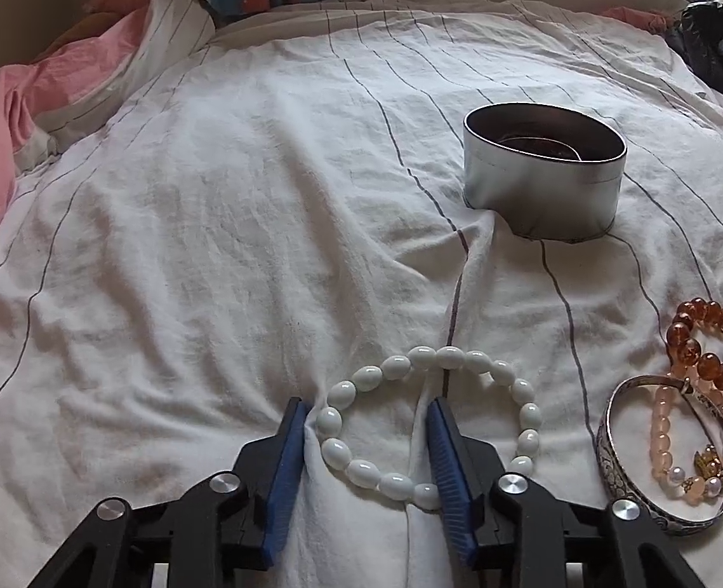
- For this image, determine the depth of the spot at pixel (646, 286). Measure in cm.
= 15.7
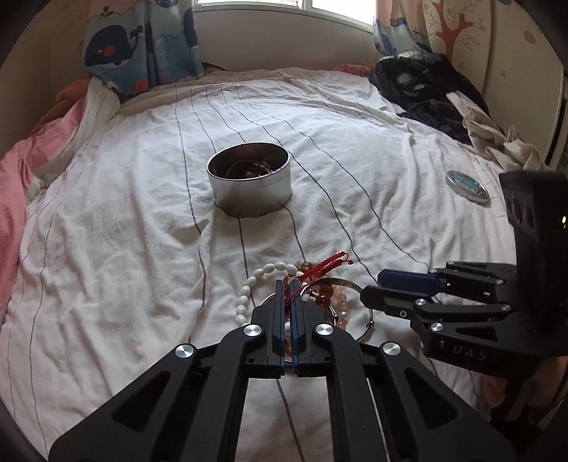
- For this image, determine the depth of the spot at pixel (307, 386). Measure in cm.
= 11.1
